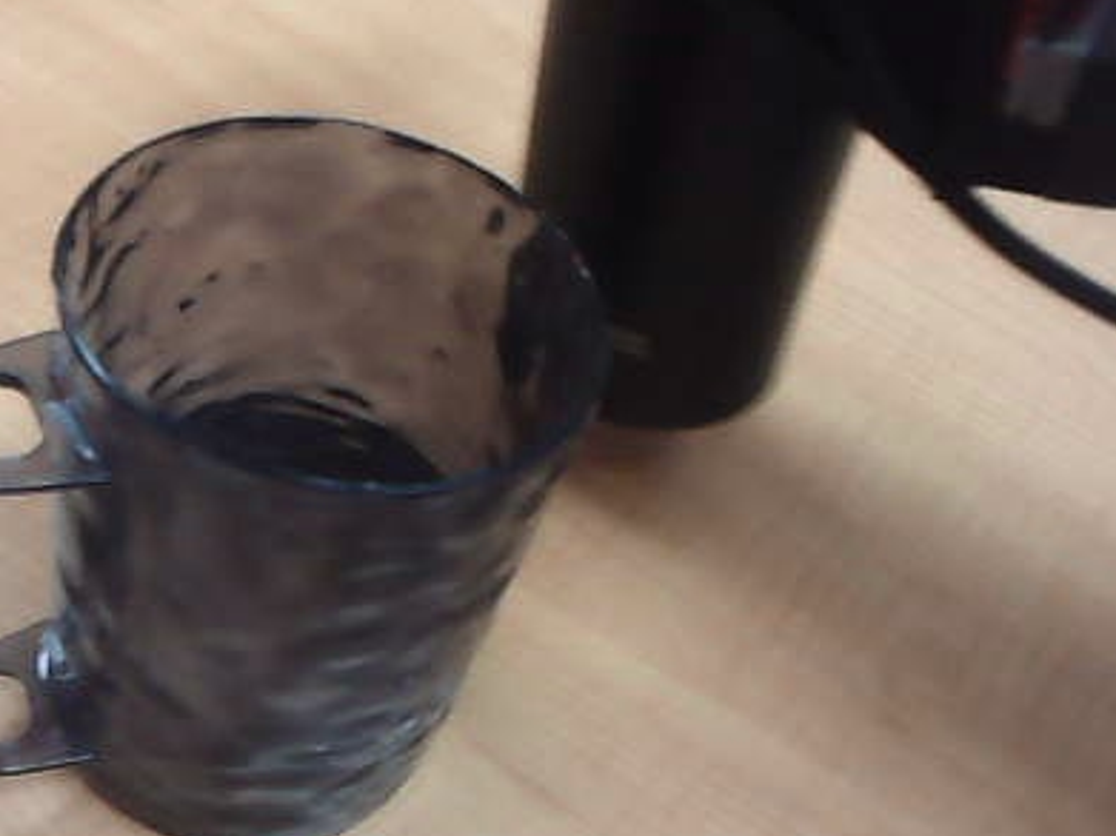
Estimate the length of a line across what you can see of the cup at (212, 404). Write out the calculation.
Actual span ≈ 11.5 cm
Opposite edges: (36, 769), (350, 122)
Apparent span = sqrt((350 - 36)^2 + (769 - 122)^2) = 719 px
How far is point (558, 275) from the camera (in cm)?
19.1
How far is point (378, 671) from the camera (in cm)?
18.2
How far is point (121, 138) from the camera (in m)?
0.345
